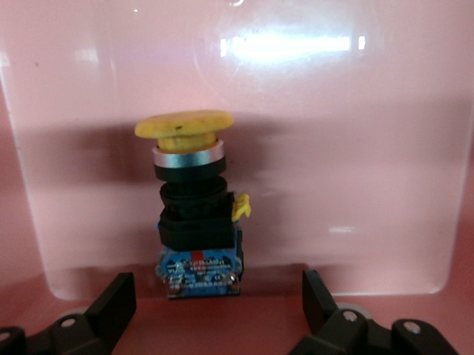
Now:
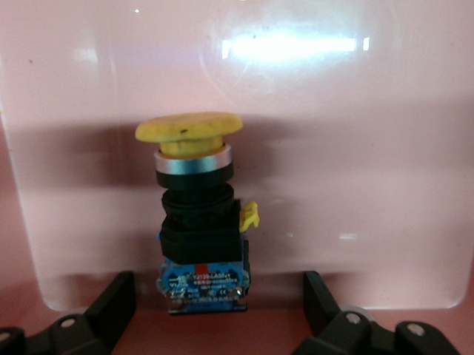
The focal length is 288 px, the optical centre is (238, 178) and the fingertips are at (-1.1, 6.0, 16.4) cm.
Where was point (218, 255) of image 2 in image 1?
[212, 243]
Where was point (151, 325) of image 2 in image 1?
[152, 311]
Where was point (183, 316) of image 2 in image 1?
[181, 300]
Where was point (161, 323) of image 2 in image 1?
[161, 310]
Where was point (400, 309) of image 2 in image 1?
[387, 295]
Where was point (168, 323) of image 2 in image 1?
[167, 307]
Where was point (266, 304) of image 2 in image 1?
[260, 291]
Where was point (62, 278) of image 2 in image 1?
[68, 269]
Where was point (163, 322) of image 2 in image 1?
[163, 309]
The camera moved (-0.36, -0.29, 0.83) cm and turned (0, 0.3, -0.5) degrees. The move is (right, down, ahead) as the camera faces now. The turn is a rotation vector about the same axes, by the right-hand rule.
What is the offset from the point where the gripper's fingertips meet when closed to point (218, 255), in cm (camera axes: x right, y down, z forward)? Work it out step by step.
Same point in image 1: (212, 243)
Lens distortion: small
Corrected for the turn = (212, 243) rotated by (0, -0.3, 0.5) degrees = (210, 243)
Disparity in y = 243 - 255 = -12 px
Pixels from centre = 243 - 178 = 65 px
Depth = (focal length · move down - pixels from centre · move ahead) / disparity = (288 · (-0.29) - 65 · 0.83) / (-12) = (-83.52 - 53.95) / (-12) = -137.47 / (-12) = 11.5 cm
Right of the camera = (x - centre x) · depth / focal length = (218 - 238) · 11.5 / 288 = -0.8 cm
Down from the camera = (y - centre y) · depth / focal length = (255 - 178) · 11.5 / 288 = 3.1 cm
Offset = (right, down, depth) - fingertips = (-0.8, 3.1, 11.5) - (-1.1, 6.0, 16.4) = (0.3, -2.9, -4.9) cm
Would the fingertips close on that exact spot? no
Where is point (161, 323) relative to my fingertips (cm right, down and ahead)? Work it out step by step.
Same point in image 1: (161, 310)
Lens distortion: small, but the shift is too small to rely on once the turn is undone
Depth ≈ 14.5 cm
Right of the camera = (x - centre x) · depth / focal length = (161 - 238) · 14.5 / 288 = -3.9 cm
Down from the camera = (y - centre y) · depth / focal length = (323 - 178) · 14.5 / 288 = 7.3 cm
Offset = (right, down, depth) - fingertips = (-3.9, 7.3, 14.5) - (-1.1, 6.0, 16.4) = (-2.8, 1.3, -1.9) cm
Would the fingertips close on that exact spot? maybe
